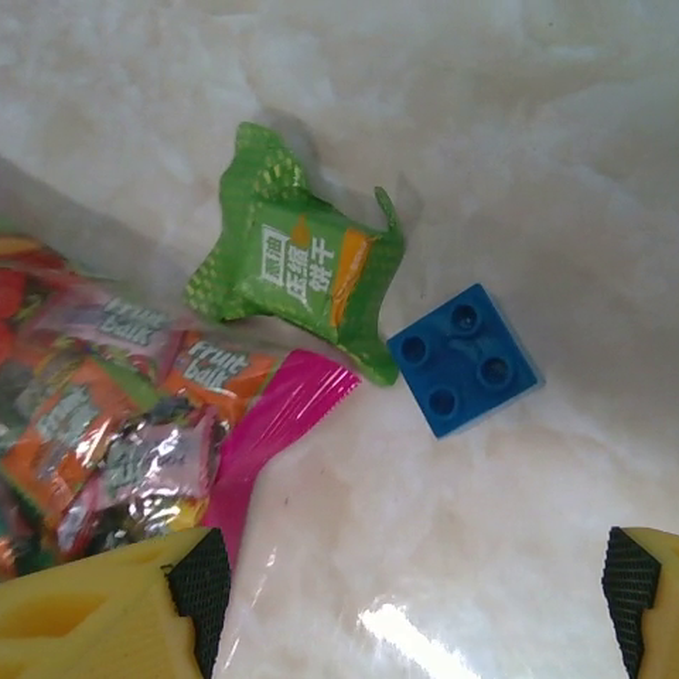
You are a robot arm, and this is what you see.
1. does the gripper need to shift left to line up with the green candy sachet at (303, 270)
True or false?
true
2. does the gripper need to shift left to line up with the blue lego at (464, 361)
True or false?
false
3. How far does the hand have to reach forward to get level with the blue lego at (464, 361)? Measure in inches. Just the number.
2.5
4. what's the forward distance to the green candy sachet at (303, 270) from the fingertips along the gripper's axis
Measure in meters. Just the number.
0.092
